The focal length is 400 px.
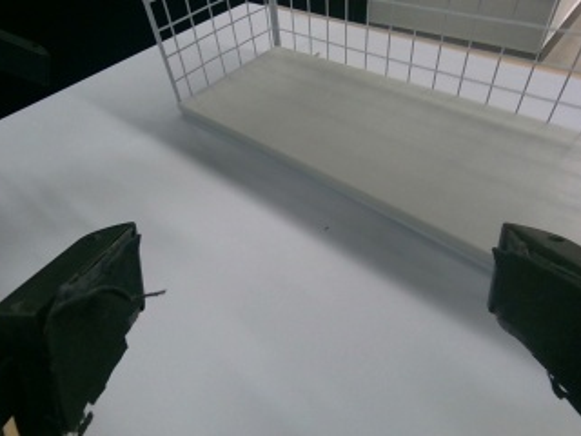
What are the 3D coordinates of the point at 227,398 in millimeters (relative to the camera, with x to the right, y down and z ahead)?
(-35, 101, 219)

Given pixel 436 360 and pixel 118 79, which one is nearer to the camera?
pixel 436 360

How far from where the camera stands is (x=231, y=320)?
9.90 inches

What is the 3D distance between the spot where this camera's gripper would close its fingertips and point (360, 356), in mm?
140

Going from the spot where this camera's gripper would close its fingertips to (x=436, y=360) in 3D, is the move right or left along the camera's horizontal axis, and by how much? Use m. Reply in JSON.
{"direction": "right", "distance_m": 0.075}

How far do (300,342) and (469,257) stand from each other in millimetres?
123

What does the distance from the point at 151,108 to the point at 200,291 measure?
0.261 m

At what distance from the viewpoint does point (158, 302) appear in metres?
0.266

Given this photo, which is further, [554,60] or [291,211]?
[554,60]

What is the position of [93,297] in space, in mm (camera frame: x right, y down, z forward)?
(-35, 14, 68)

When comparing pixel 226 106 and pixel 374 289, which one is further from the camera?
pixel 226 106

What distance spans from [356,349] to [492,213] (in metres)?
0.131

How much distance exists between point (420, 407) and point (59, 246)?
0.285m

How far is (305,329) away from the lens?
0.242m

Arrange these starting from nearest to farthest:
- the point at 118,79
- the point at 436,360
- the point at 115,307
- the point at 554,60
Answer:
the point at 115,307, the point at 436,360, the point at 118,79, the point at 554,60

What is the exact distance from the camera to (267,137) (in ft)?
1.159

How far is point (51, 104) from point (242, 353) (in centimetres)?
41.7

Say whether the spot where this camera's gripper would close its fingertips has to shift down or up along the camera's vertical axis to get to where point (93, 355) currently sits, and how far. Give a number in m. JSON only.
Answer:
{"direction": "down", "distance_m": 0.018}

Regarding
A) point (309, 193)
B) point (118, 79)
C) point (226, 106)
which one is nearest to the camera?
point (309, 193)

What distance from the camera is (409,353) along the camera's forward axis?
0.225 metres

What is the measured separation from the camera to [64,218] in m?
0.331

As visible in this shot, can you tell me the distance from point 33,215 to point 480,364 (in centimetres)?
36.0

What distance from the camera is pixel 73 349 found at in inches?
2.44

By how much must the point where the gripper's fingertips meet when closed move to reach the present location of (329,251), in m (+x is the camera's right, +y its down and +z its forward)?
(0.021, 0.017, 0.166)

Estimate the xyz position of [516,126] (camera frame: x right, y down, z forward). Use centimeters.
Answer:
(18.5, -7.5, 32.6)

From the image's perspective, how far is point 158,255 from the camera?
294 mm

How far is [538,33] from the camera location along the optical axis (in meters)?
1.507
